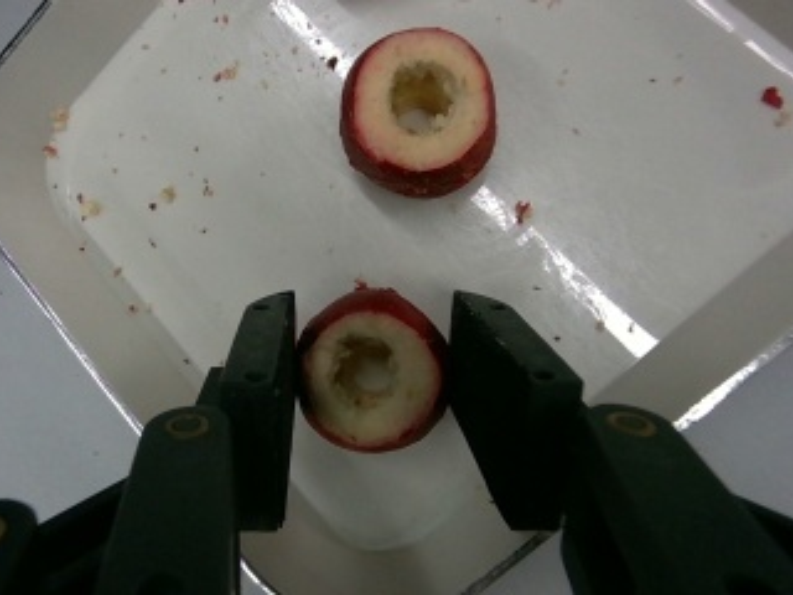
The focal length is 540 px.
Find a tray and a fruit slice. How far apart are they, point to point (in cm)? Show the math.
Tray: at (172, 197), depth ≈ 12.9 cm
Fruit slice: at (417, 127), depth ≈ 10.2 cm
Gap in the image plane ≈ 5.5 cm
Depth gap = 12.9 - 10.2 = 2.7 cm
Straight-line distance = √(gap in the image plane² + depth gap²) = √(5.5² + 2.7²) = 6.1 cm
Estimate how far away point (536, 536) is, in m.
0.087
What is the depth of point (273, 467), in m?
0.070
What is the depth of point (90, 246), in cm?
13.4
